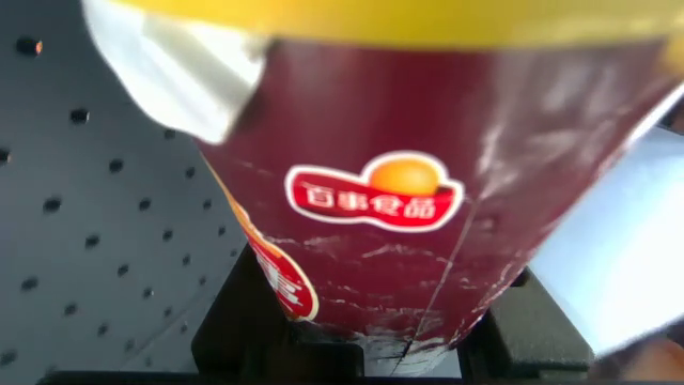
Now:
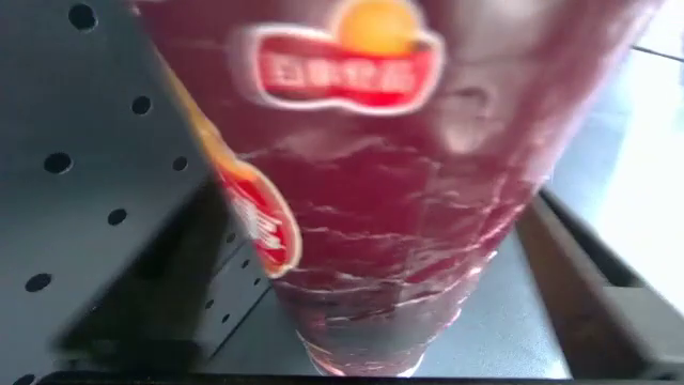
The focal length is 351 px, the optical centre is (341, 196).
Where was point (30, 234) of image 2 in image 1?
[213, 180]
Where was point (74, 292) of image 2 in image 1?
[217, 216]
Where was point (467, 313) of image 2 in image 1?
hidden
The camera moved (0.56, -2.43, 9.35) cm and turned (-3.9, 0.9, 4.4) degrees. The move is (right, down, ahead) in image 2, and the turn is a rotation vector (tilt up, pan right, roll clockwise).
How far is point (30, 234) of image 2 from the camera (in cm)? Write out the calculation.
In image 1: (213, 180)
Lens distortion: small
Corrected for the turn = (213, 180) rotated by (3.9, -0.9, -4.4) degrees = (204, 166)
Parallax in x = 204 − 30 = 174 px
Pixels from centre = 204 − 341 = -137 px
Depth = (focal length × move right − pixels from centre × move ahead) ÷ parallax = (351 × 0.56 − (-137) × 9.35) ÷ 174 = (196.56 − (-1280.95)) ÷ 174 = 1477.51 ÷ 174 = 8.5 cm
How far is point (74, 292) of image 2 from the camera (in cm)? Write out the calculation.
In image 1: (217, 216)
Lens distortion: small
Corrected for the turn = (217, 216) rotated by (3.9, -0.9, -4.4) degrees = (212, 202)
Parallax in x = 212 − 74 = 138 px
Pixels from centre = 212 − 341 = -129 px
Depth = (focal length × move right − pixels from centre × move ahead) ÷ parallax = (351 × 0.56 − (-129) × 9.35) ÷ 138 = (196.56 − (-1206.15)) ÷ 138 = 1402.71 ÷ 138 = 10.2 cm
